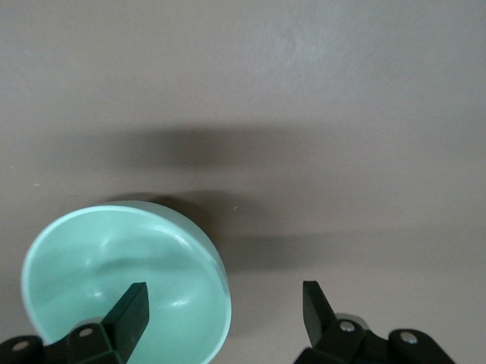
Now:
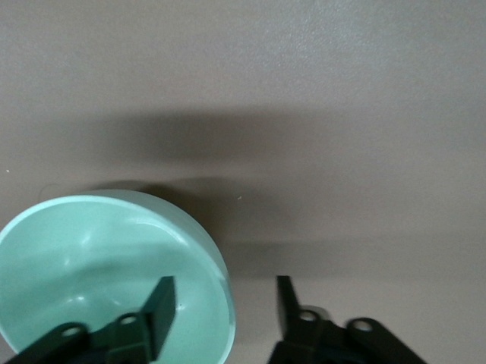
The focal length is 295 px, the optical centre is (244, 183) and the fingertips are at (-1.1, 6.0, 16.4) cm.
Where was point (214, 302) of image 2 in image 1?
[212, 298]
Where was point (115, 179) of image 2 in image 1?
[129, 191]
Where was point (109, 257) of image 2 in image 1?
[123, 258]
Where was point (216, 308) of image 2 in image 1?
[214, 302]
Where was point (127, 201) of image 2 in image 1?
[140, 209]
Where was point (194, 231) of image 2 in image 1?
[198, 235]
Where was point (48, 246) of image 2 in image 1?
[73, 249]
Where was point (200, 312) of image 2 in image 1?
[199, 307]
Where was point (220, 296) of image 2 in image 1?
[218, 291]
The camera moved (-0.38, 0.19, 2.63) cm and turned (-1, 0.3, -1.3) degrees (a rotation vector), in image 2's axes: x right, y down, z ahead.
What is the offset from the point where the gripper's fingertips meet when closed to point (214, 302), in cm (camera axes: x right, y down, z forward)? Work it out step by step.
Match in image 1: (212, 298)
Lens distortion: small, but the shift is too small to rely on once the turn is undone
Depth by eye ≈ 18.8 cm
Right of the camera = (x − centre x) × depth / focal length = (214 − 244) × 18.8 / 295 = -1.9 cm
Down from the camera = (y − centre y) × depth / focal length = (302 − 183) × 18.8 / 295 = 7.6 cm
From the fingertips = (right, down, depth) − fingertips = (-1.9, 7.6, 18.8) − (-1.1, 6.0, 16.4) = (-0.8, 1.6, 2.4) cm
Between the fingers? no
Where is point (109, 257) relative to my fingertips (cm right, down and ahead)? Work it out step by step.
Match in image 1: (123, 258)
Lens distortion: small
With the camera's turn undone = (123, 258) rotated by (1, -0.3, 1.3) degrees = (120, 250)
Parallax in x = 120 − 109 = 11 px
Pixels from centre = 120 − 244 = -124 px
Depth = (focal length × move right − pixels from centre × move ahead) / parallax = (295 × (-0.38) − (-124) × 2.63) / 11 = (-112.1 − (-326.12)) / 11 = 214.02 / 11 = 19.5 cm
Right of the camera = (x − centre x) × depth / focal length = (109 − 244) × 19.5 / 295 = -8.9 cm
Down from the camera = (y − centre y) × depth / focal length = (257 − 183) × 19.5 / 295 = 4.9 cm
From the fingertips = (right, down, depth) − fingertips = (-8.9, 4.9, 19.5) − (-1.1, 6.0, 16.4) = (-7.8, -1.1, 3.1) cm
Between the fingers? no
